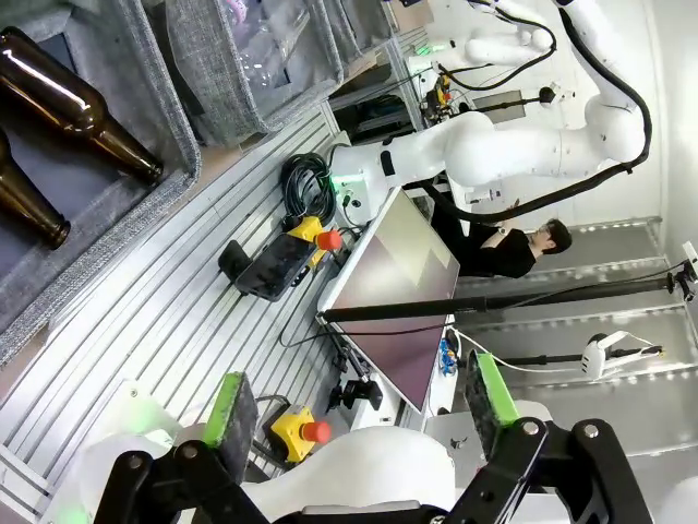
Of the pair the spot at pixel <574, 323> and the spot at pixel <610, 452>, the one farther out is the spot at pixel <574, 323>.
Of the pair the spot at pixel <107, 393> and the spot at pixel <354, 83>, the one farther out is the spot at pixel <354, 83>.
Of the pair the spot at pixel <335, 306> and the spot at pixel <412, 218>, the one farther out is the spot at pixel <412, 218>.
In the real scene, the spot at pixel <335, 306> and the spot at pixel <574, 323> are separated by 2827 mm, point to point.
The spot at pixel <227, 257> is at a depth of 620 mm.
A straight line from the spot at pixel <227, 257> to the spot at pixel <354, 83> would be 1596 mm long.
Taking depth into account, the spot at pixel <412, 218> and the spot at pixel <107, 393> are 990 mm apart.
